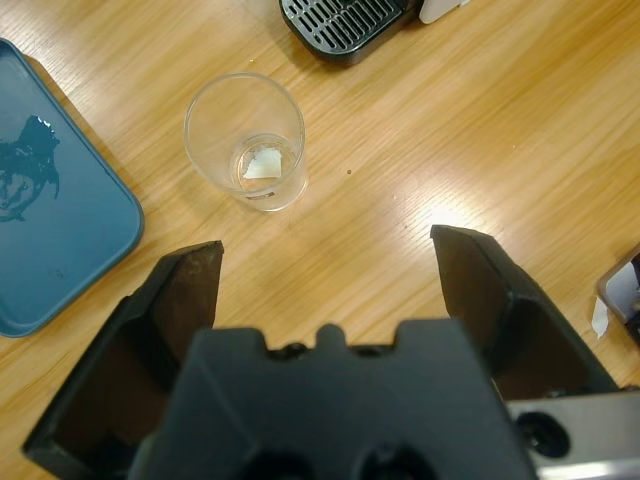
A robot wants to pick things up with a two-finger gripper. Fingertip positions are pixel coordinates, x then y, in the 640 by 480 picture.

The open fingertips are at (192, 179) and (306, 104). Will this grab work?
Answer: Yes

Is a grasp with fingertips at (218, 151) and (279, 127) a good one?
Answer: No

